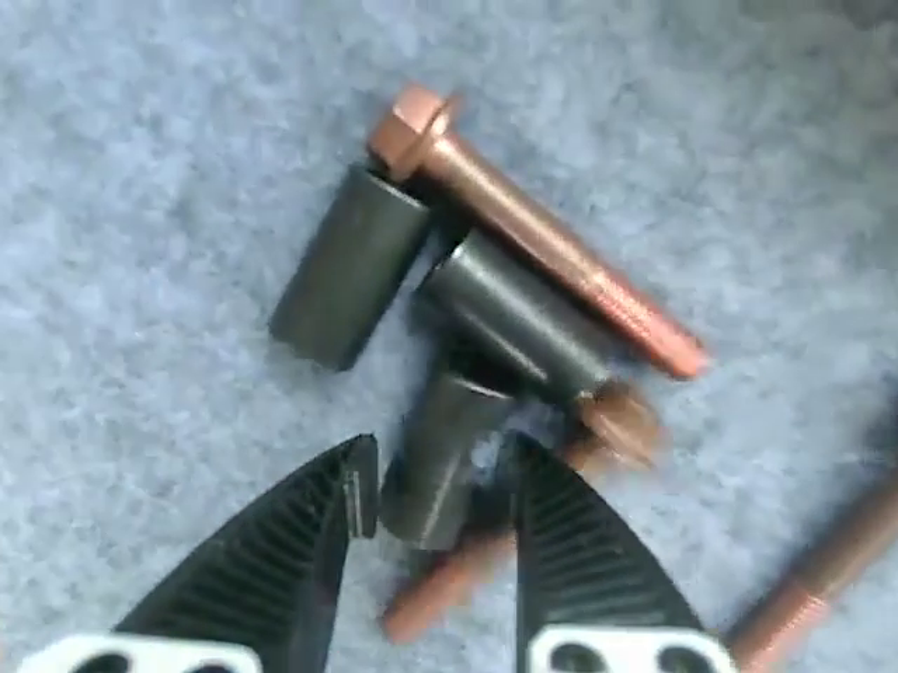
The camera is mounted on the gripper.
The true length of the outer sleeve, not its pixel size, is 3.4 centimetres.
The real width of the outer sleeve is roughly 1.7 centimetres.
The Euclidean distance from the long bolt at column 540, row 232 to the outer sleeve at column 348, row 267 measures 3.4 centimetres.
